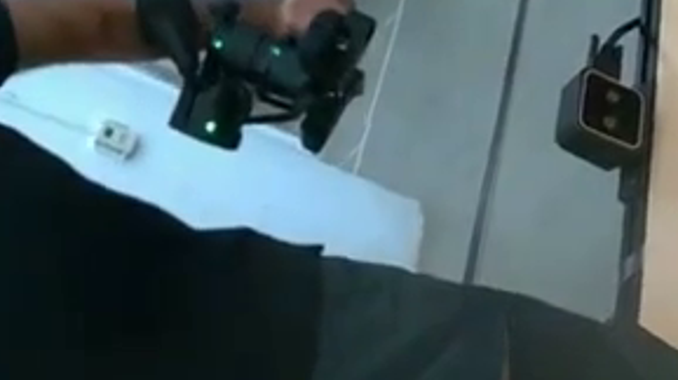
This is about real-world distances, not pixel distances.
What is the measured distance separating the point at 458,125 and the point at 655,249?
2.914m

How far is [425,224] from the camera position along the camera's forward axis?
10.437 feet

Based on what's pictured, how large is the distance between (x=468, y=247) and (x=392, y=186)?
43.46 inches

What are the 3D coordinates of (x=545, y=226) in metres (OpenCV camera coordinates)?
(0.626, 0.110, 2.236)

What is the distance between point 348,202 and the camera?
3.070 m

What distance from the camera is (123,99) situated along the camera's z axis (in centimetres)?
293.0

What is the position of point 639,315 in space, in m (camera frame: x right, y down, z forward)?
(0.159, 0.067, 0.382)

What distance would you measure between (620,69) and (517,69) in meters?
2.553

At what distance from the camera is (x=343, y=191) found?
3083 mm

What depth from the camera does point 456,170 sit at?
310.2 centimetres

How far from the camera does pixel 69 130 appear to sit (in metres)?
2.833

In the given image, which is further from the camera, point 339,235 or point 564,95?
point 339,235

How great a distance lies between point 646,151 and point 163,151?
2.595 meters

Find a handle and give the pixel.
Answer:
(317, 38)

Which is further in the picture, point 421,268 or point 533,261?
point 421,268

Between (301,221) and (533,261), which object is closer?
(533,261)

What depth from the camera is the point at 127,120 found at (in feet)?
9.524

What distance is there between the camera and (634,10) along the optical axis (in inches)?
19.96
